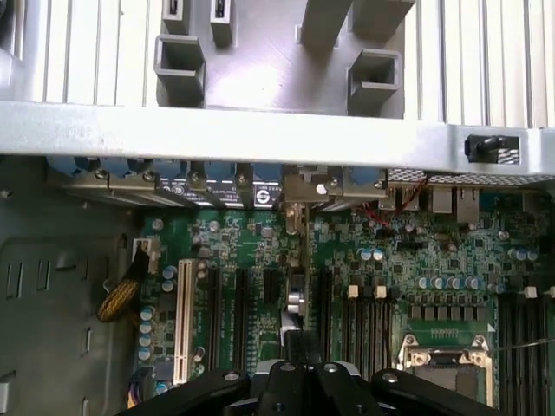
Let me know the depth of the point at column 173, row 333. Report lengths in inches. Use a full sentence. The point at column 173, row 333 is at a depth of 9.8 inches.
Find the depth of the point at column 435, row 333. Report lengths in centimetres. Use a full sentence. Relative to the camera, the point at column 435, row 333 sits at a depth of 26.0 centimetres.
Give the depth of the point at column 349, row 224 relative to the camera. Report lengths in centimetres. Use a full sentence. In camera coordinates, the point at column 349, row 224 has a depth of 26.4 centimetres.
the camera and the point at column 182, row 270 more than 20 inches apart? no
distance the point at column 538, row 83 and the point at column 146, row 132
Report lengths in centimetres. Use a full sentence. The vector from the point at column 538, row 83 to the point at column 146, row 132 has a length of 35.9 centimetres.
